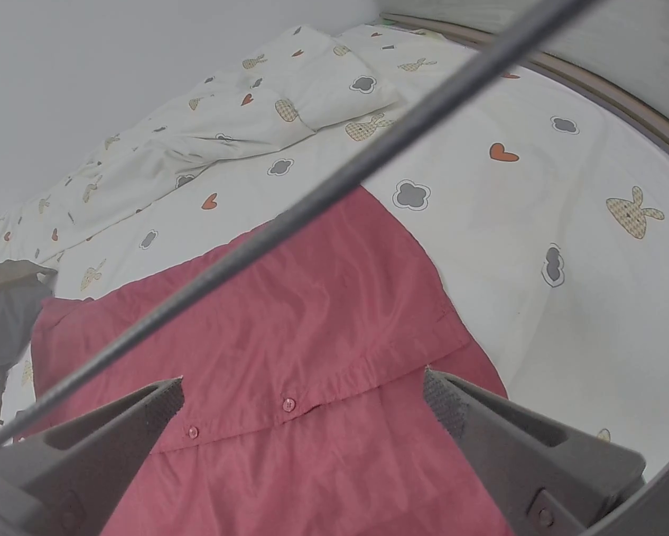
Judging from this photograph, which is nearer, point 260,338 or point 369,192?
point 260,338

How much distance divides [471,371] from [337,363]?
0.111 metres

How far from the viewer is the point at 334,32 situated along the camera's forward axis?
80.2 centimetres

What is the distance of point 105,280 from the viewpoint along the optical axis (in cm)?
41.7

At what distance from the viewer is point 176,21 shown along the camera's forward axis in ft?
1.906

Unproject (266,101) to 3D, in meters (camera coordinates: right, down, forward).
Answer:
(-0.122, -0.308, 0.443)

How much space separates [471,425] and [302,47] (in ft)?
2.736

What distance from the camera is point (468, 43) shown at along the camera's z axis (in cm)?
54.2

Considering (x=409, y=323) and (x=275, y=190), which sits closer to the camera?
(x=409, y=323)

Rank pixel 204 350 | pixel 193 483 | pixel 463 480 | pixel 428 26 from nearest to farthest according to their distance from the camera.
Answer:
pixel 463 480 → pixel 193 483 → pixel 204 350 → pixel 428 26

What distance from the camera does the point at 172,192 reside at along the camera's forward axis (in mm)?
508

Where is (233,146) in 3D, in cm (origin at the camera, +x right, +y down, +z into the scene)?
(-18.6, -22.6, 45.7)

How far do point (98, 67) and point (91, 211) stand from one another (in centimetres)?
55.0

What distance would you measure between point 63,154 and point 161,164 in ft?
2.462

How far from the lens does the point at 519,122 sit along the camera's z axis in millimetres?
342

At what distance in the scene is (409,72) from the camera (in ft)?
1.637

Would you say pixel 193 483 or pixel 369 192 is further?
pixel 369 192

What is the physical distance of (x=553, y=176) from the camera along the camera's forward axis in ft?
0.913

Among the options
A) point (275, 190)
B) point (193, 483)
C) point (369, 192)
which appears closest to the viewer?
point (193, 483)

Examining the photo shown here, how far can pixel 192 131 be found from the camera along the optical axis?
1.544ft

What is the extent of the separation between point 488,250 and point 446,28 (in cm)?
74.7

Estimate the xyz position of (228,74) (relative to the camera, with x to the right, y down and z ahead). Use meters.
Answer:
(-0.323, -0.604, 0.692)

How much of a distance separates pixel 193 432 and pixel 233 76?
88.2 centimetres
